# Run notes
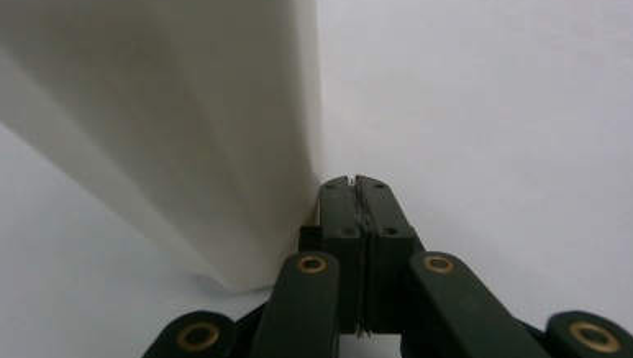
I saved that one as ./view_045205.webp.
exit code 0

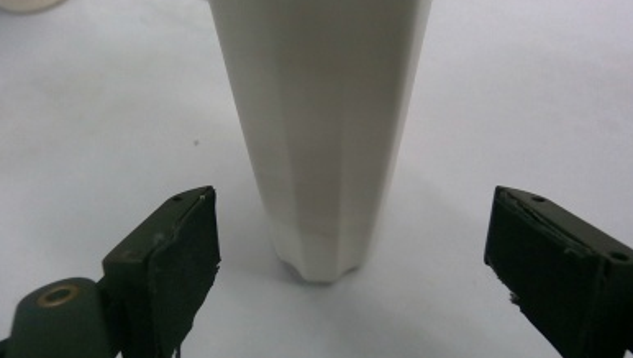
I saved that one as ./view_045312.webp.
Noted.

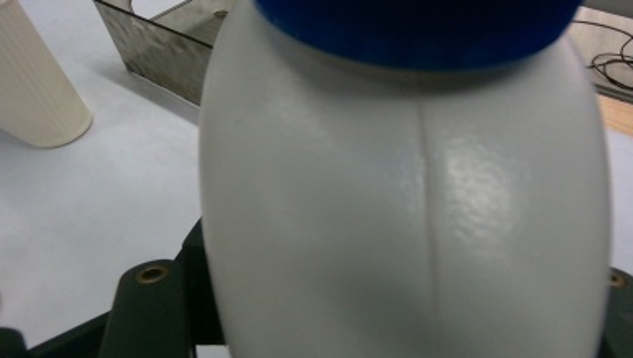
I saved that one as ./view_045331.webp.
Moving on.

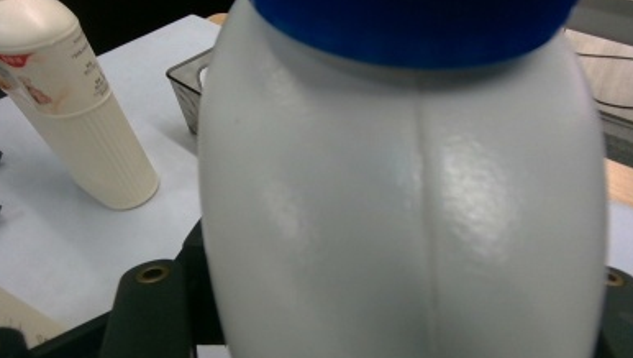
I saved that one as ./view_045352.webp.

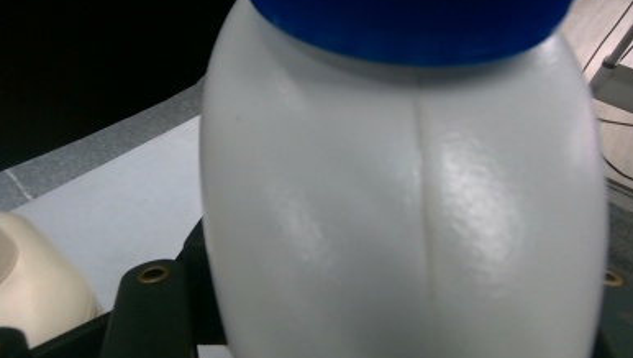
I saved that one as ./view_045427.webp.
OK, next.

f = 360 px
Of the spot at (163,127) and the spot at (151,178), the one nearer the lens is the spot at (151,178).
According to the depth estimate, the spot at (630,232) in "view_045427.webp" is 120.3 cm from the camera.
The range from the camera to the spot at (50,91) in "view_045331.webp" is 28.1 cm.
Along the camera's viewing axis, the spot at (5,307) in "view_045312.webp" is 15.7 cm out.
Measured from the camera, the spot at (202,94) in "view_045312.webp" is 22.9 cm away.
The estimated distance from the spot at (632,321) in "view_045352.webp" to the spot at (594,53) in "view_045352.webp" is 219.1 cm.
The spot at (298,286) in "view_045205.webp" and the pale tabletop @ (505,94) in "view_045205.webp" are 12.2 cm apart.
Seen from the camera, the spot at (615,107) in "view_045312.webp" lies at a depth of 21.3 cm.
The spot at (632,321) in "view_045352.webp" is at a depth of 6.4 cm.
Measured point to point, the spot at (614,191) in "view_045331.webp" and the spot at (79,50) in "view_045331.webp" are 54.2 cm apart.
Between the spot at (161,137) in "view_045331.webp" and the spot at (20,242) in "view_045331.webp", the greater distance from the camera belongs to the spot at (161,137) in "view_045331.webp".
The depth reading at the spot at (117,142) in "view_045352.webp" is 29.6 cm.
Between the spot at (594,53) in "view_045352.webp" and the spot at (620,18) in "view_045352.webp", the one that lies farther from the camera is the spot at (594,53) in "view_045352.webp".
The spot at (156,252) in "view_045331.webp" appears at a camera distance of 24.6 cm.
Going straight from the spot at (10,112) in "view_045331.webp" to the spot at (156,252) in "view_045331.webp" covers 16.4 cm.
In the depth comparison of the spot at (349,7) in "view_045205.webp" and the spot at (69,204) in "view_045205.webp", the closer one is the spot at (69,204) in "view_045205.webp".
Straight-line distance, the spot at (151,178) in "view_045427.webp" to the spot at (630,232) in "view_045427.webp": 150.7 cm.
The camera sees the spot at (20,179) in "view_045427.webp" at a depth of 126.8 cm.
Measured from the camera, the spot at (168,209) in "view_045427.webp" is 40.2 cm away.
